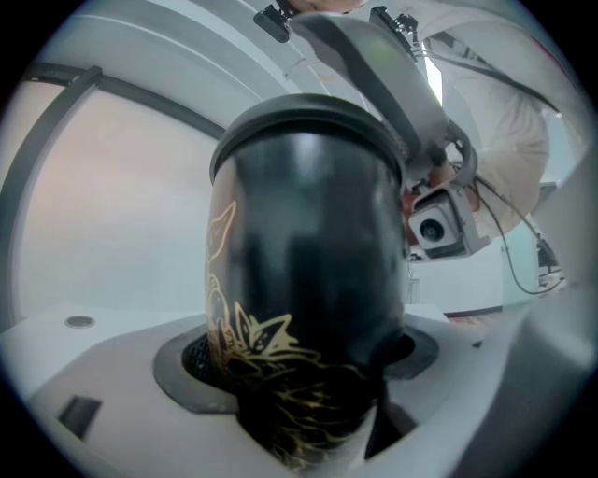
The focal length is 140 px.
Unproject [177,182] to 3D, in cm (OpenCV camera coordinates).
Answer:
(-65.1, -30.0, 57.3)

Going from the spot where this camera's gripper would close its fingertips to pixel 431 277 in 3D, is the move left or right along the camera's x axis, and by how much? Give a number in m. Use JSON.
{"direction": "right", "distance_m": 1.357}

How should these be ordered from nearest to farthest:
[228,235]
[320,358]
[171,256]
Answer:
1. [320,358]
2. [228,235]
3. [171,256]

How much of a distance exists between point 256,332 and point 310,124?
13.2 cm

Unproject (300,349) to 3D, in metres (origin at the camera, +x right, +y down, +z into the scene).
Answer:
(-0.001, 0.059, 0.063)

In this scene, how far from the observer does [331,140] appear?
79 mm

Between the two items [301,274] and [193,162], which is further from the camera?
[193,162]

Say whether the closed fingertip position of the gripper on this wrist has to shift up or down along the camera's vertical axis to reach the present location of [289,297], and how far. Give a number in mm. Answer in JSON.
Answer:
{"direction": "up", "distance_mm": 25}

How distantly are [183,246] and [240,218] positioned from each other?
2.458 feet

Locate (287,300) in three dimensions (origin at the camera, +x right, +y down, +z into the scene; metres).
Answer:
(-0.007, 0.030, 0.067)

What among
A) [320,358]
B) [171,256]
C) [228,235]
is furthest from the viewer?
[171,256]

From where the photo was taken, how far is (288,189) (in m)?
0.074

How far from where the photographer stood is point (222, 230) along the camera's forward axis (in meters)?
0.087

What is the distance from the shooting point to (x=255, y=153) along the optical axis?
8.2cm

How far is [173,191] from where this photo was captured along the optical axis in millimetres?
552

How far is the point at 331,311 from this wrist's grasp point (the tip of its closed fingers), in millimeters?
48

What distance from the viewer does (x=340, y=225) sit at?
0.072 meters

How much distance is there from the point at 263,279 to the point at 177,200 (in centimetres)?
82.3

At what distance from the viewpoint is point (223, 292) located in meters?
0.078

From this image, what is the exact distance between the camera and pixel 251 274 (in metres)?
0.072

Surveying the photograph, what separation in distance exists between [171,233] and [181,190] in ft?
0.769

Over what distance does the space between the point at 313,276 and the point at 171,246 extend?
0.781 m

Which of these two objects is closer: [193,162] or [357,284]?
[357,284]

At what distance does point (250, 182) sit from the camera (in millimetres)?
80

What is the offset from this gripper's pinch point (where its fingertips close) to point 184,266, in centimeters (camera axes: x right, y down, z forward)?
(-58.7, 8.2, 46.5)

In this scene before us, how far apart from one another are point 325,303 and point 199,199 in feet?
2.877
